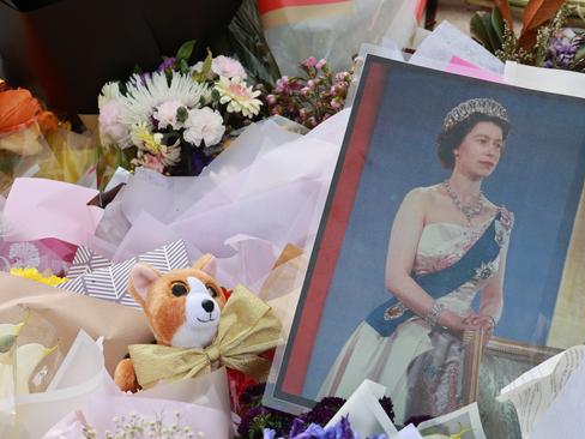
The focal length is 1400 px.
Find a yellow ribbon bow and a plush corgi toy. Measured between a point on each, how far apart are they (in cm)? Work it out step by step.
Yellow ribbon bow: at (225, 347), depth ~ 146.1 cm
Plush corgi toy: at (175, 308), depth ~ 145.0 cm
Difference across the image ~ 6.5 cm
Depth difference = 146.1 - 145.0 = 1.1 cm
Distance = sqrt(difference across the image**2 + depth difference**2) = sqrt(6.5**2 + 1.1**2) = 6.6 cm
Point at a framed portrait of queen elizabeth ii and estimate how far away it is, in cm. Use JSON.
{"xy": [457, 240], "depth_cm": 144.4}
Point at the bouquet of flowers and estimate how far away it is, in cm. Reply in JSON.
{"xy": [178, 112], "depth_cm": 187.6}
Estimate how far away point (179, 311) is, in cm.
144.9
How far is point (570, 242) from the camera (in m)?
1.46
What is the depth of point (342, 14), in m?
2.03
